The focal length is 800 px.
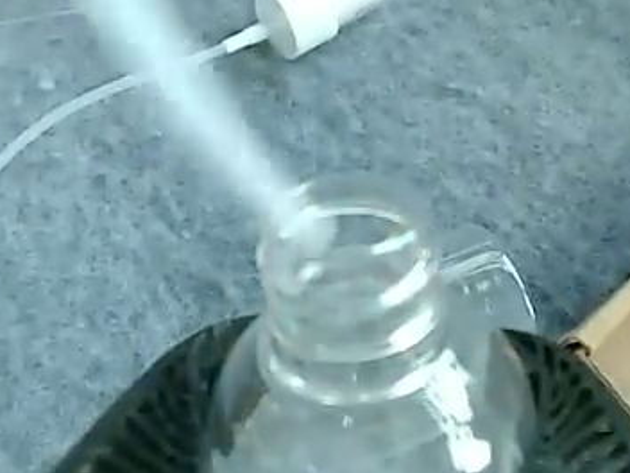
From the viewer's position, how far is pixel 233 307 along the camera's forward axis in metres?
0.224

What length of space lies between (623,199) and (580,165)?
0.017 meters

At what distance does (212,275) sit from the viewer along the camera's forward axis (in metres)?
0.227

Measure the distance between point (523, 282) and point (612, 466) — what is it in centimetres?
14.0

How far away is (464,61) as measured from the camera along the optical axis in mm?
255

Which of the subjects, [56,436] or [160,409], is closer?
[160,409]

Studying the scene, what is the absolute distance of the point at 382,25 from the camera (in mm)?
259

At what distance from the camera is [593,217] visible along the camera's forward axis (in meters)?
0.236

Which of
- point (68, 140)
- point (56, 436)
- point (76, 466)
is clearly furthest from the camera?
point (68, 140)

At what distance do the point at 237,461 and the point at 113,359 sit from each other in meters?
0.123

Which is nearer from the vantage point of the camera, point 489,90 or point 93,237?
point 93,237

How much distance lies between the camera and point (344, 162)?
24.0cm

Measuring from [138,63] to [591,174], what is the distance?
14.3 cm

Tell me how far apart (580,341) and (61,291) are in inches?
5.30

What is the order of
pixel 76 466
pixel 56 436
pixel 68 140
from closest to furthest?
pixel 76 466 → pixel 56 436 → pixel 68 140

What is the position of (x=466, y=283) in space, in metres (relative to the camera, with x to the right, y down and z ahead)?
(0.043, 0.014, 0.226)

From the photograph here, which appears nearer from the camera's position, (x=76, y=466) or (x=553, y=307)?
(x=76, y=466)

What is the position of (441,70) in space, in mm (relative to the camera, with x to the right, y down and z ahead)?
(40, -53, 253)

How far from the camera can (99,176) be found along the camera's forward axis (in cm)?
23.7

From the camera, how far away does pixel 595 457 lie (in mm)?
92

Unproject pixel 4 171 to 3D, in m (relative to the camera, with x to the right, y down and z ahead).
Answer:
(-0.086, -0.019, 0.236)

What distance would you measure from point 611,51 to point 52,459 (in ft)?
0.671

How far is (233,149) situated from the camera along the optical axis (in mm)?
241
